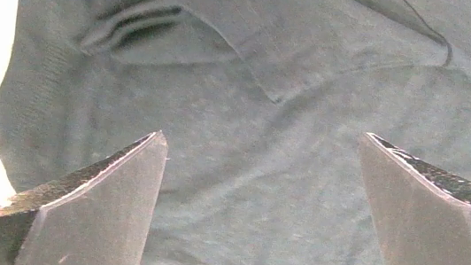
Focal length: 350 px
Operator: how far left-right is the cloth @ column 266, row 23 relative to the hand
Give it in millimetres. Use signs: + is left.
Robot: -3
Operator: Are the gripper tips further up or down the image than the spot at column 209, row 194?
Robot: up
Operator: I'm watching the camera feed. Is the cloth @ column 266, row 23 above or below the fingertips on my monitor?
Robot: above
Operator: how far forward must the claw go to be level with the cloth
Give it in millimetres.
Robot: 87
